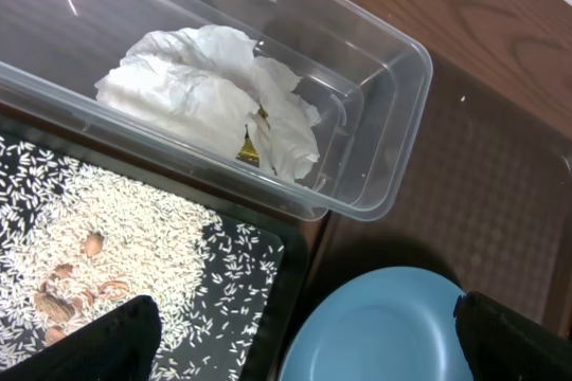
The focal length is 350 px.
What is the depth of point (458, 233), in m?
0.36
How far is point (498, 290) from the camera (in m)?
0.37
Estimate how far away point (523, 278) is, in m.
0.38
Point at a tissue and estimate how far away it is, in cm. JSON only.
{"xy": [191, 83], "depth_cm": 22.1}
